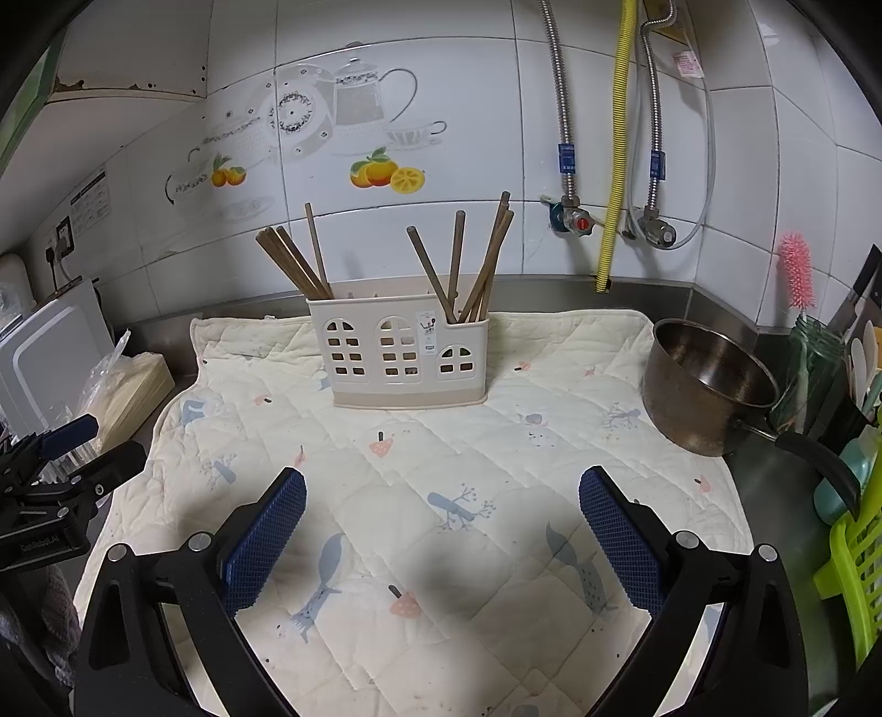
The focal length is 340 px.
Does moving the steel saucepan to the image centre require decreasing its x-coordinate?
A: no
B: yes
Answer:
B
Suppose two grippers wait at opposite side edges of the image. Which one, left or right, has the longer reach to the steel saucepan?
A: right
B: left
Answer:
B
